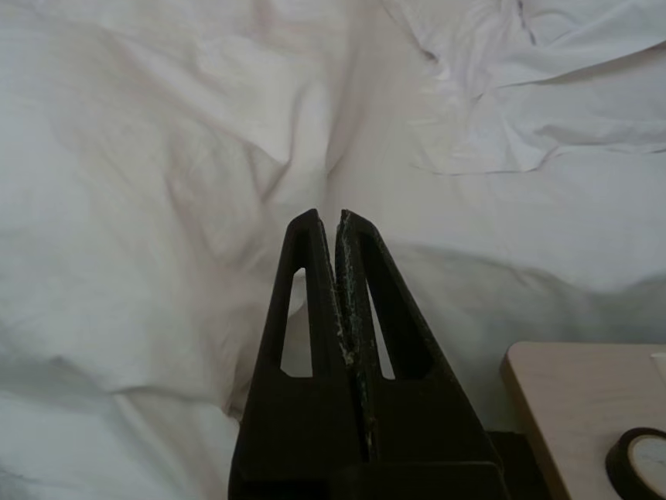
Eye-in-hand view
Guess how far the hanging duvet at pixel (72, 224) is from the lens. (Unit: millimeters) 240 mm, roughly.
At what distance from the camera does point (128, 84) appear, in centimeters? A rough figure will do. I'd say 32 cm.
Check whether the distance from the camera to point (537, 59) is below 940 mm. yes
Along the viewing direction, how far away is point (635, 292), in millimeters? Its depth is about 434 mm.
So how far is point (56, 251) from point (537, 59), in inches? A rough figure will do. Looks like 17 in.
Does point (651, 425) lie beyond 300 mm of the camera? yes
